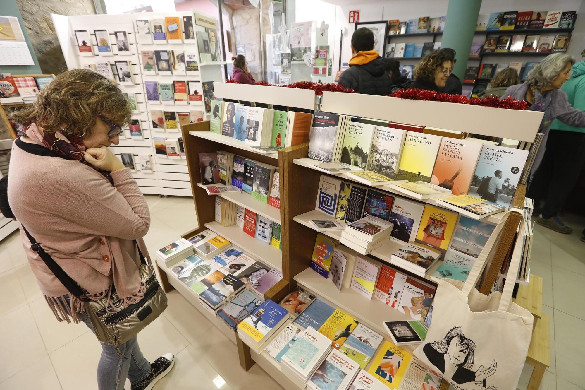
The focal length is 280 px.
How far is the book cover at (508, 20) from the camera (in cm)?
453.5
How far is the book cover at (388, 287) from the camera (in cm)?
170.4
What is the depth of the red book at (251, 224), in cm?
253.7
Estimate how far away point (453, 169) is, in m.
1.249
